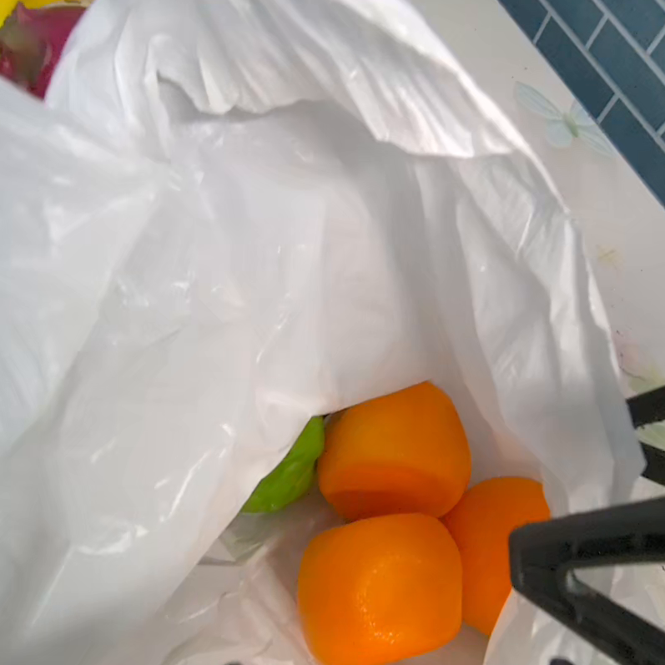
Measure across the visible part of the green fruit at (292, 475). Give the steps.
Physical size ≈ 4.5 cm
Edges: (262, 513), (324, 436)
Apparent size = sqrt((324 - 262)^2 + (513 - 436)^2) = 99 px
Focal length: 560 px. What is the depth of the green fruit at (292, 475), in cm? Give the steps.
Distance = focal length * physical size / apparent size = 560 * 4.5 / 99 = 25.5 cm
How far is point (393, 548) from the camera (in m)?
0.229
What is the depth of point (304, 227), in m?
0.166
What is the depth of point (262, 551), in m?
0.269
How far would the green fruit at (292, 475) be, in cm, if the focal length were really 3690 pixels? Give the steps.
Distance = focal length * physical size / apparent size = 3690 * 4.5 / 99 = 167.7 cm
